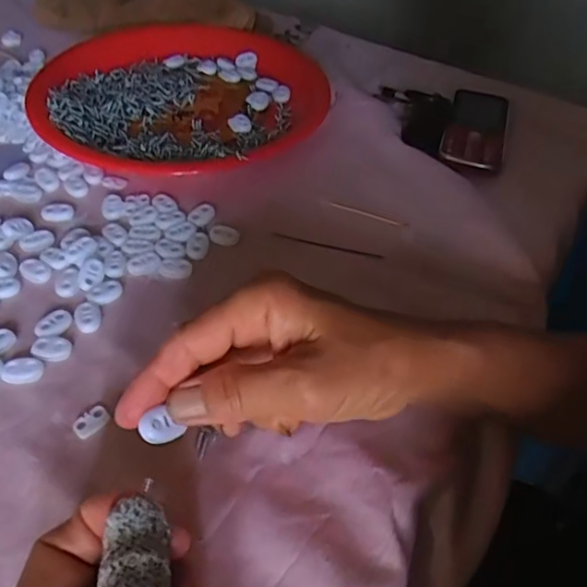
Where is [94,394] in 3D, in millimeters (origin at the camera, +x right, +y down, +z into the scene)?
(-109, 56, 315)

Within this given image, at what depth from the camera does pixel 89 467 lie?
0.290 m

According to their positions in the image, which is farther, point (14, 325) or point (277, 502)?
point (14, 325)

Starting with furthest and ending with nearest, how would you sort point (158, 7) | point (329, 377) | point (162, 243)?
point (158, 7) → point (162, 243) → point (329, 377)

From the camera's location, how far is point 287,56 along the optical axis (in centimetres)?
56.9

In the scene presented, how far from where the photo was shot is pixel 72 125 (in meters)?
0.468

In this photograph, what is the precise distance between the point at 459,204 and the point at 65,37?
45.7cm

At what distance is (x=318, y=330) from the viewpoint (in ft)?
0.793

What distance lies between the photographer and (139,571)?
19.1 centimetres

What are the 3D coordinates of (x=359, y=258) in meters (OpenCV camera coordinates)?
(0.047, -0.024, 0.405)

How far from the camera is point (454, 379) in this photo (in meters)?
0.257

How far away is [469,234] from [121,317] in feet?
0.827

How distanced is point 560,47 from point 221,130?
833mm

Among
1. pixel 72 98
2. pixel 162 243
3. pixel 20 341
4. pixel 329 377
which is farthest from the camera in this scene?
pixel 72 98

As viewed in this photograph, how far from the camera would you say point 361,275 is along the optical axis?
400 millimetres

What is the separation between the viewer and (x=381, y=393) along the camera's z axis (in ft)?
0.781

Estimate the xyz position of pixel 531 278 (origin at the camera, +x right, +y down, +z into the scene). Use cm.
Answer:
(16.3, -1.0, 39.3)

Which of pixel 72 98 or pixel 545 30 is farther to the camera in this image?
pixel 545 30

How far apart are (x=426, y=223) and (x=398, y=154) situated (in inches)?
3.28

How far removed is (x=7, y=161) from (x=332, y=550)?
0.382 metres

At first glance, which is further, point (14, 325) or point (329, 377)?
point (14, 325)

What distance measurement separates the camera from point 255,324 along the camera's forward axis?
0.817 ft

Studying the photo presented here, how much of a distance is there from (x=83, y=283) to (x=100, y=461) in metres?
0.124
